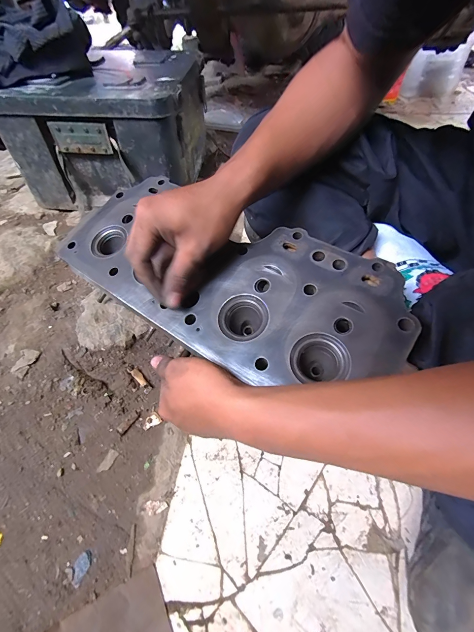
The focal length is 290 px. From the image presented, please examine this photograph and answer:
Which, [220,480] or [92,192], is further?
[92,192]

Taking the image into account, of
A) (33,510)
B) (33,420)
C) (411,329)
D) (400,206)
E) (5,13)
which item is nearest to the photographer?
(411,329)

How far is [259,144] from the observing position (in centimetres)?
28.2

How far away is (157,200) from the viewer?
0.844ft

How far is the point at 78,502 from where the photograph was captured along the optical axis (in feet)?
0.958

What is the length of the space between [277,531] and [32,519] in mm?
240

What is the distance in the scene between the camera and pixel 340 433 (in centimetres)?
17.6

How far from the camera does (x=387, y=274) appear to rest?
11.02 inches

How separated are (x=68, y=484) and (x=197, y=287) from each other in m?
0.249

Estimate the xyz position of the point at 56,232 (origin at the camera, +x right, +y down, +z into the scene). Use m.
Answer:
(-0.399, -0.186, 0.619)

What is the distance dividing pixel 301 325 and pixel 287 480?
16.8 centimetres

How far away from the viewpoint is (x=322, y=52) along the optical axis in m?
0.318

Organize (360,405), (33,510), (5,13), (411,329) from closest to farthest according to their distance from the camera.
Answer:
(360,405) < (411,329) < (33,510) < (5,13)

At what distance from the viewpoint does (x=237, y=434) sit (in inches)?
8.55

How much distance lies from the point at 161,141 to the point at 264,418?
0.539m

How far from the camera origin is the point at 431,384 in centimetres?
16.9

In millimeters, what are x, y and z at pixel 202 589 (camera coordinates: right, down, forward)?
(-31, 235, 254)

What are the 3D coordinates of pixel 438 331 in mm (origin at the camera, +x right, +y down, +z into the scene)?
(180, 13, 266)

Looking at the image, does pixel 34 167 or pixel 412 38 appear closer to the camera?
pixel 412 38

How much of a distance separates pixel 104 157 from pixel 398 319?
615mm

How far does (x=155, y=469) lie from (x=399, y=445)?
24.9 centimetres

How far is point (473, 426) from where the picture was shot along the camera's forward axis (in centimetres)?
14.5

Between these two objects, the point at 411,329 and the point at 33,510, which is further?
the point at 33,510
